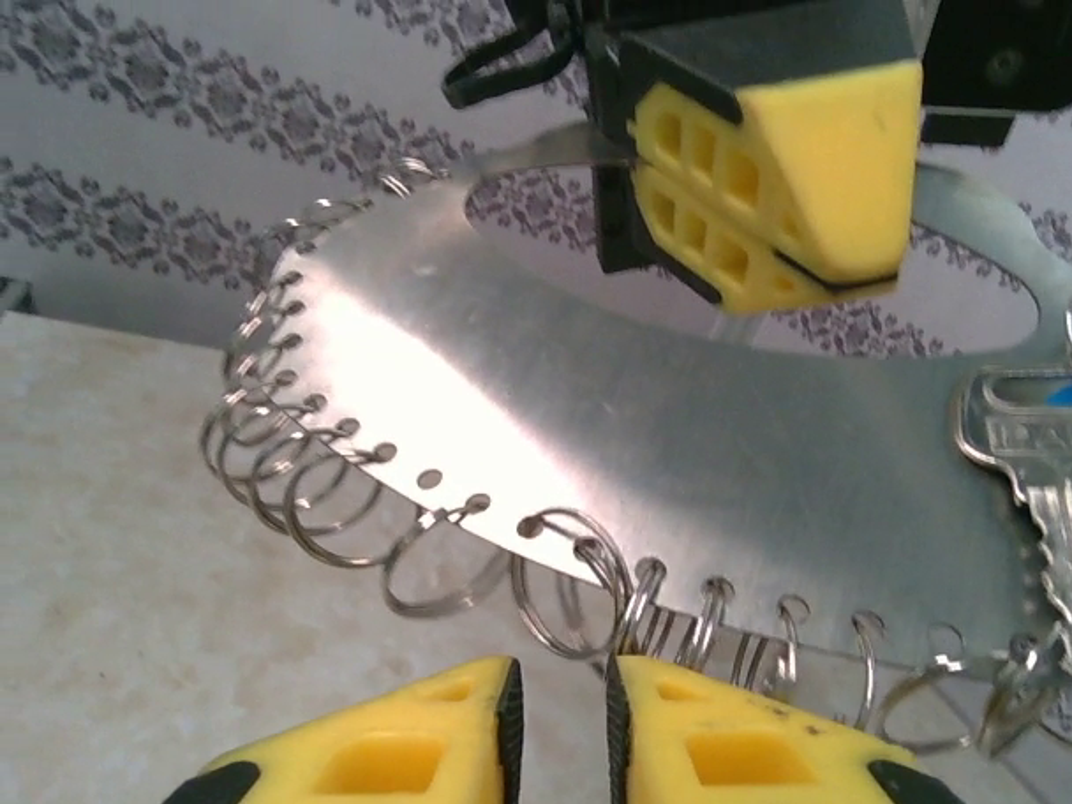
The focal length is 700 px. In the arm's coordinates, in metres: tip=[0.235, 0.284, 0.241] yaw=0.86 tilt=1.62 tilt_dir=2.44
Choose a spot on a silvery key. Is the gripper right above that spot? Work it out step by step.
Silvery key: pixel (1041, 476)
Going straight down, the gripper lands at: (569, 692)
Error right in the image ≈ 0.052 m
Error up in the image ≈ 0.013 m
Image right, in the arm's axes = (cos(yaw), sin(yaw)) = (cos(0.86), sin(0.86)) = (0.652, 0.758)
Image up, in the arm's axes = (-sin(yaw), cos(yaw)) = (-0.758, 0.652)
Move = error right * image right + error up * image up = 0.052 * (0.652, 0.758) + 0.013 * (-0.758, 0.652) = (0.024, 0.048) m
Goal = tip + move = (0.235, 0.284) + (0.024, 0.048) = (0.259, 0.332) m
Distance to move = sqrt(0.024^2 + 0.048^2) = 0.054 m
Lined up (within 0.02 m)? 0.054 >= 0.02, so no
